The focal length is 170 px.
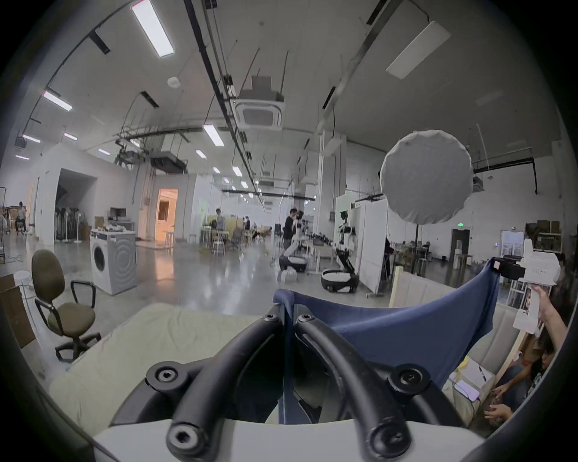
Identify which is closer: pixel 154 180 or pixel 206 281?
pixel 206 281

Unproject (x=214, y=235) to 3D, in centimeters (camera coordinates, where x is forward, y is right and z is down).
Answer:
(586.9, -271.8, 13.3)

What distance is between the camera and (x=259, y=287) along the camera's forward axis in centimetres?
304.0

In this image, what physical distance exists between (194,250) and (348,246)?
16.730 feet

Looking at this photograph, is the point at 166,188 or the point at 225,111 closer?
the point at 225,111

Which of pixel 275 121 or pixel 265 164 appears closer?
pixel 275 121

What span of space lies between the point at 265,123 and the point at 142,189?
19.031 feet

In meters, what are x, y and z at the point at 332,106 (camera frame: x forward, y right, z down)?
(3.563, 1.105, -3.212)

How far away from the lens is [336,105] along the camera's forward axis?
429.0cm

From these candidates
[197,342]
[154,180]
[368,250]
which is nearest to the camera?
[197,342]

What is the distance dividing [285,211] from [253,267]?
146.14 inches

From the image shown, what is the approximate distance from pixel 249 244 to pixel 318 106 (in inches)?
225.73

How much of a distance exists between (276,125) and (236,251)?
15.287 feet

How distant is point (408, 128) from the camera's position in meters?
4.328

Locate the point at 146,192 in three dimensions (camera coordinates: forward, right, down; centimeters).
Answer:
(534.6, -592.3, -164.2)

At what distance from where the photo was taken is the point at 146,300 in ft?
5.447

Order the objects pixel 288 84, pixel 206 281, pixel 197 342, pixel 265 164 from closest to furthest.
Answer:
1. pixel 197 342
2. pixel 206 281
3. pixel 288 84
4. pixel 265 164

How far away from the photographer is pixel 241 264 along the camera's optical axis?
447.6cm

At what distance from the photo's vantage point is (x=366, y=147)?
21.628 feet

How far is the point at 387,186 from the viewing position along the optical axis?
1.194 metres

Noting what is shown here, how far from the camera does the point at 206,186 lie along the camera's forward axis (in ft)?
22.031

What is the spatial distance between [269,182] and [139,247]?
19.994 feet

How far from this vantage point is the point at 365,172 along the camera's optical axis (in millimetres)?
6781
